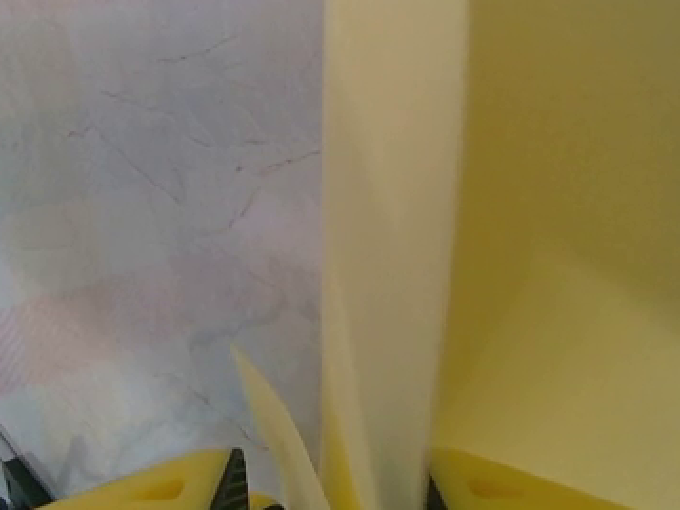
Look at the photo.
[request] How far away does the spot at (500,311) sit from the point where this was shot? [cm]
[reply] 13.1 cm
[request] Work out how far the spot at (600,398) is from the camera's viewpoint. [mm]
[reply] 122 mm
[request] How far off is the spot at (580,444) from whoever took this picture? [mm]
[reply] 128 mm
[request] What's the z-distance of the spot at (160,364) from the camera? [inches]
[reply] 10.5 in
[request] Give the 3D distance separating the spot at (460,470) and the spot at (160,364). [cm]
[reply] 20.0 cm
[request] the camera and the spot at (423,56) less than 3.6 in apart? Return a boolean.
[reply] false
